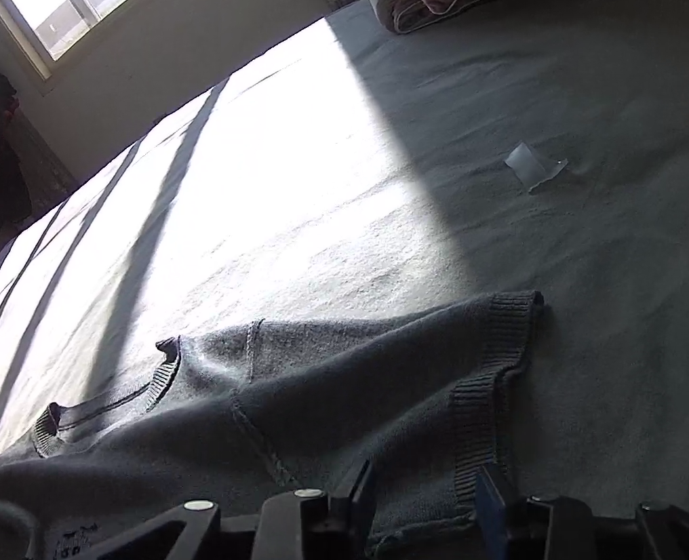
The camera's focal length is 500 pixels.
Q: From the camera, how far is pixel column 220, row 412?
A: approximately 0.271 m
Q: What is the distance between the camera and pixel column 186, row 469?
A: approximately 0.271 m
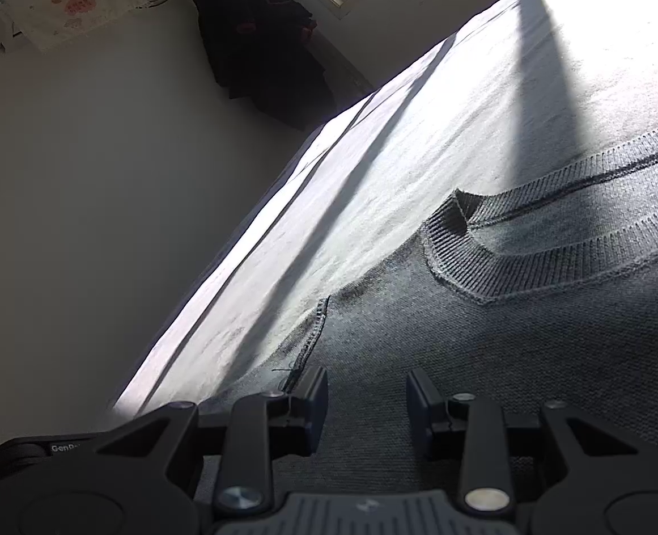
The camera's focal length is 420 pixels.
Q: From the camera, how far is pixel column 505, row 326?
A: approximately 0.148 m
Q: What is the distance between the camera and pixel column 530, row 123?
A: approximately 0.260 m
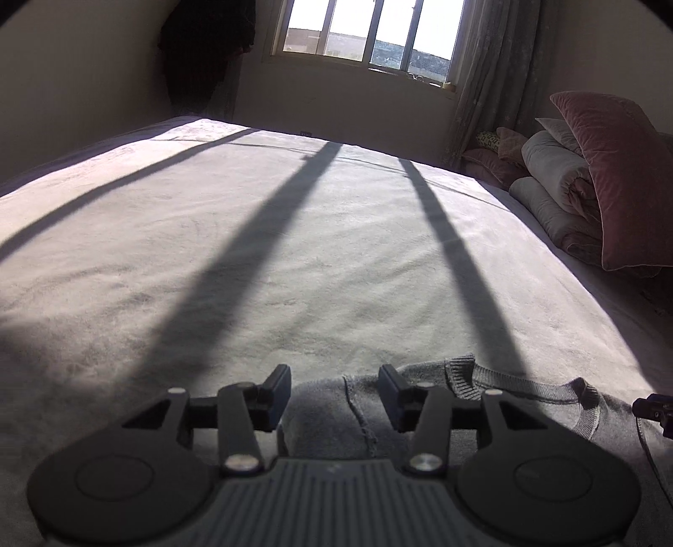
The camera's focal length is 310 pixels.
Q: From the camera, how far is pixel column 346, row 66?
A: approximately 1.734 m
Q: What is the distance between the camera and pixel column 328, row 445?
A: approximately 0.161 m
